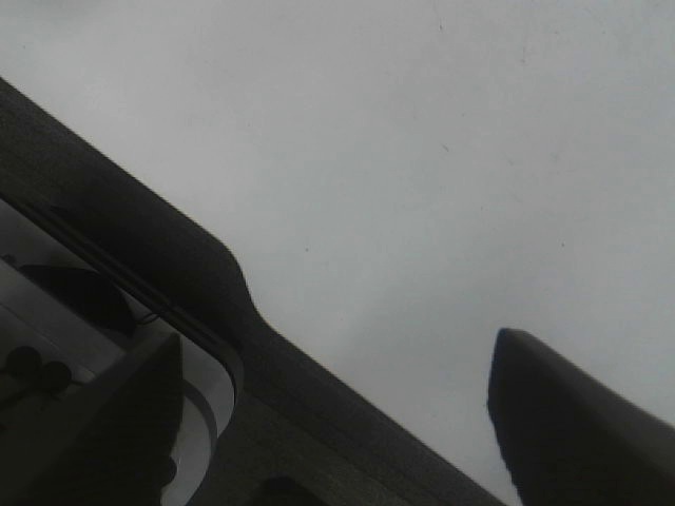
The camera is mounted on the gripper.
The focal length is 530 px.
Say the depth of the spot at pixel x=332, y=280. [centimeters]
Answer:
Around 33.5 cm
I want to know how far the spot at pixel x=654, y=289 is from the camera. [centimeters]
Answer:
Around 34.4 cm
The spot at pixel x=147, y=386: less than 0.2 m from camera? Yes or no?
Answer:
Yes
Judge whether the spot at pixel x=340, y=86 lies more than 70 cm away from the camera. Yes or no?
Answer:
No
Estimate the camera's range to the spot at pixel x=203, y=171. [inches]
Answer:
Around 13.3 in
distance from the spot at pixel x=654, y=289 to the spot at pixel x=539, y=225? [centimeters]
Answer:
Around 8.5 cm
